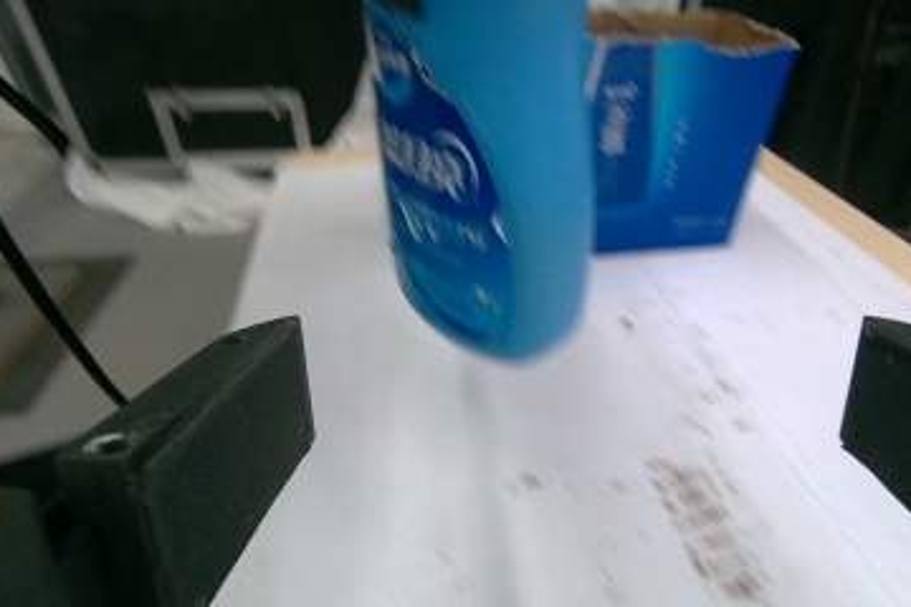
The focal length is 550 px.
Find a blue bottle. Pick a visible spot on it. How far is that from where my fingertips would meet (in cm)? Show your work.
Where the fingertips would meet: pixel (569, 335), depth ≈ 11.2 cm
Blue bottle: pixel (477, 59), depth ≈ 13.7 cm
Forward = object depth − fingertip depth = 13.7 − 11.2 = 2.5 cm
Right of the fingertips ≈ -2.1 cm
Down from the fingertips ≈ -6.8 cm
Straight-line distance = √(forward² + right² + down²) = √(2.5² + (-2.1)² + (-6.8)²) = 7.5 cm
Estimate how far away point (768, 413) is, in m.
0.315
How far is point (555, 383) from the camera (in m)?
0.327
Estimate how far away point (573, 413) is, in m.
0.308
